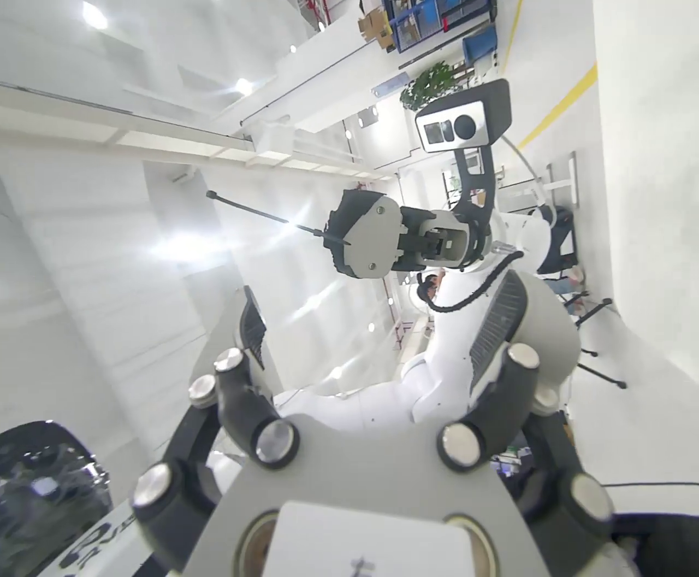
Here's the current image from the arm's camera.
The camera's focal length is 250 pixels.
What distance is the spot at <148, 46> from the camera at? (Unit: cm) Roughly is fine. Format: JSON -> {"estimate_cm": 332}
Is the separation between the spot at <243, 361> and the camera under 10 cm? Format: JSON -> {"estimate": true}
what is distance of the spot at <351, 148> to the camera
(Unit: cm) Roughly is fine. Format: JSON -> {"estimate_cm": 723}
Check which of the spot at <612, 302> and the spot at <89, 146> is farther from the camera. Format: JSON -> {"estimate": "spot at <89, 146>"}
